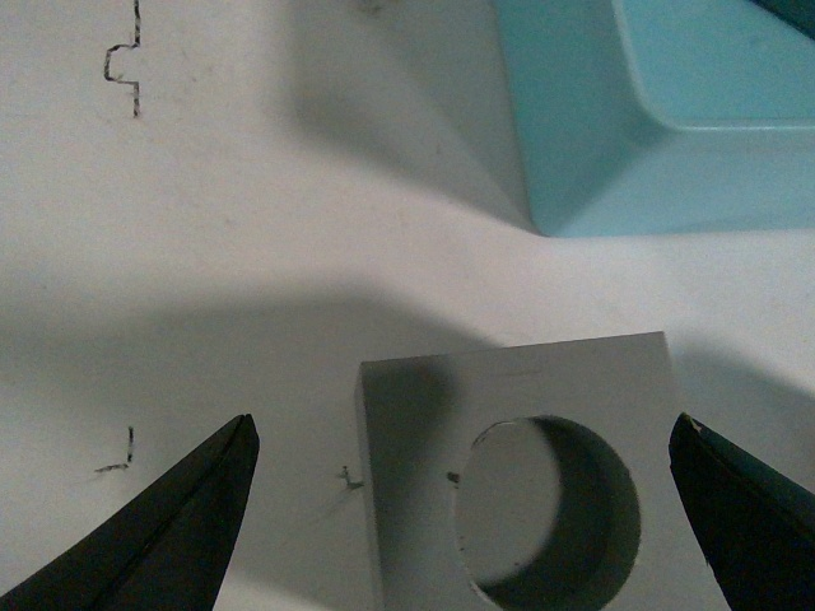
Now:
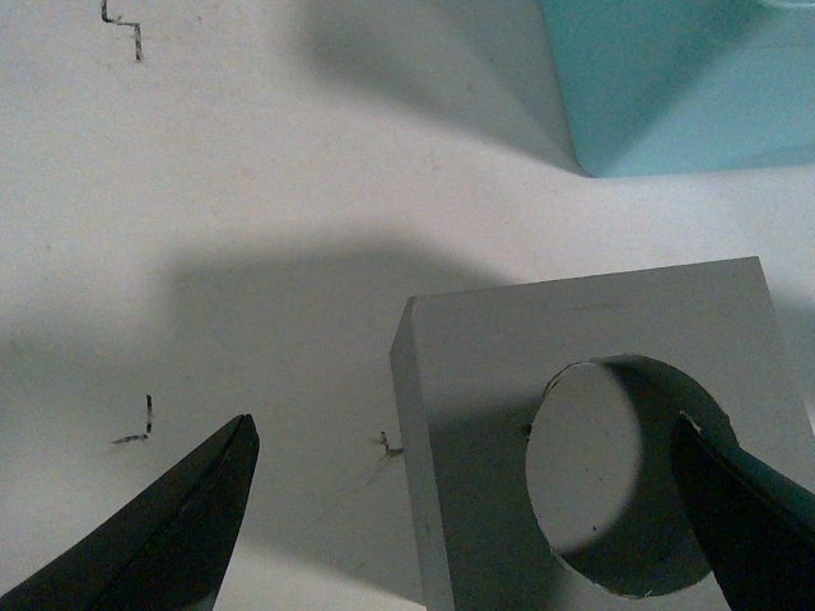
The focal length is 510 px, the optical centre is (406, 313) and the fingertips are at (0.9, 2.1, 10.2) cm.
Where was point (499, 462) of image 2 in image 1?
[431, 506]
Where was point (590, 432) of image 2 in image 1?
[516, 479]
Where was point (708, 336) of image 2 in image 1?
[618, 402]
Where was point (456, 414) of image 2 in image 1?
[396, 464]
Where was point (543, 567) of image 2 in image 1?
[463, 599]
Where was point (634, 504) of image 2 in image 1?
[550, 544]
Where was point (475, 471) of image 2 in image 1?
[410, 514]
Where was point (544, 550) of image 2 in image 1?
[465, 585]
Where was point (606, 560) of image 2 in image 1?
[525, 593]
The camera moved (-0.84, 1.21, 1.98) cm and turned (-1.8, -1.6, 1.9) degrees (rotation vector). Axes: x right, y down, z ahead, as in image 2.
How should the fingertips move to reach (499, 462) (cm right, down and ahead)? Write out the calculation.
Match in image 1: (431, 506)
Lens distortion: small
With the camera's turn undone = (431, 506) rotated by (1.8, 1.6, -1.9) degrees = (451, 487)
Disparity in x = 451 − 499 = -48 px
Pixels from centre = 451 − 406 = 45 px
Depth = (focal length × move right − pixels from centre × move ahead) ÷ disparity = (510 × (-0.84) − 45 × 1.98) ÷ (-48) = (-428.4 − 89.1) ÷ (-48) = -517.5 ÷ (-48) = 10.8 cm
Right of the camera = (x − centre x) × depth ÷ focal length = (499 − 406) × 10.8 ÷ 510 = 2.0 cm
Down from the camera = (y − centre y) × depth ÷ focal length = (462 − 313) × 10.8 ÷ 510 = 3.2 cm
From the fingertips = (right, down, depth) − fingertips = (2.0, 3.2, 10.8) − (0.9, 2.1, 10.2) = (1.1, 1.1, 0.6) cm
Between the fingers? maybe
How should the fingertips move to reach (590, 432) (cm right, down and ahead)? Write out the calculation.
Match in image 1: (516, 479)
Lens distortion: small
With the camera's turn undone = (516, 479) rotated by (1.8, 1.6, -1.9) degrees = (535, 459)
Disparity in x = 535 − 590 = -55 px
Pixels from centre = 535 − 406 = 129 px
Depth = (focal length × move right − pixels from centre × move ahead) ÷ disparity = (510 × (-0.84) − 129 × 1.98) ÷ (-55) = (-428.4 − 255.42) ÷ (-55) = -683.82 ÷ (-55) = 12.4 cm
Right of the camera = (x − centre x) × depth ÷ focal length = (590 − 406) × 12.4 ÷ 510 = 4.5 cm
Down from the camera = (y − centre y) × depth ÷ focal length = (432 − 313) × 12.4 ÷ 510 = 2.9 cm
From the fingertips = (right, down, depth) − fingertips = (4.5, 2.9, 12.4) − (0.9, 2.1, 10.2) = (3.6, 0.8, 2.2) cm
Between the fingers? no
